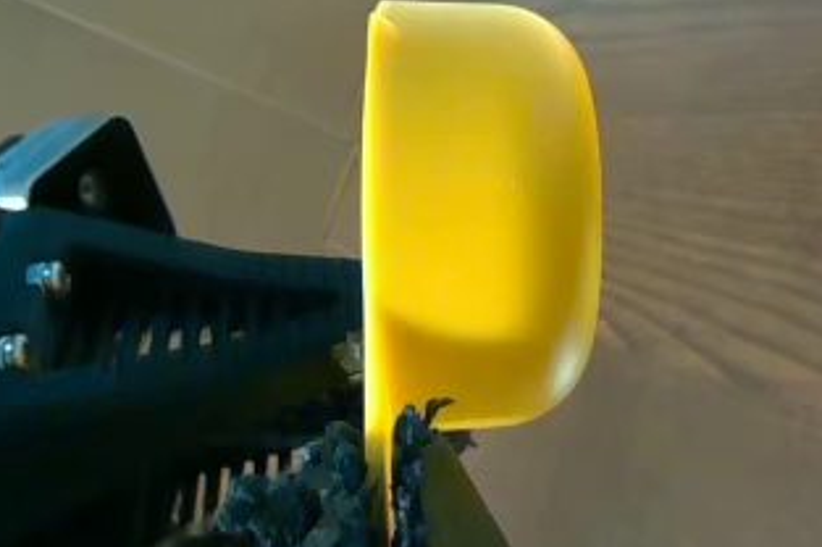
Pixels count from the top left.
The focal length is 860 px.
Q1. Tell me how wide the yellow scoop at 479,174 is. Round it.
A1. 3cm

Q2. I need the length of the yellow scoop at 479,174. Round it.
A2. 5cm

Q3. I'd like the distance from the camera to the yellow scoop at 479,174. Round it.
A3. 10cm

